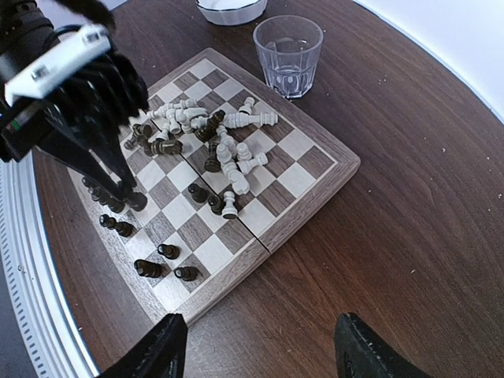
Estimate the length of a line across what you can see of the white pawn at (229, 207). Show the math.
True size: about 2.9 cm
Opposite edges: (229, 190), (229, 218)
Size in the image = 218 - 190 = 28 px
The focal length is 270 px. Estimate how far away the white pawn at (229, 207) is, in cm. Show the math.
Depth = focal length * true size / size in the image = 270 * 2.9 / 28 = 28.0 cm
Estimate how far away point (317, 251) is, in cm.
27.6
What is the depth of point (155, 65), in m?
0.412
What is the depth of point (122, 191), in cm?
18.4
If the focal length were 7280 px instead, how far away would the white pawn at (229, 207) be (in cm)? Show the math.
Depth = focal length * true size / size in the image = 7280 * 2.9 / 28 = 754.0 cm
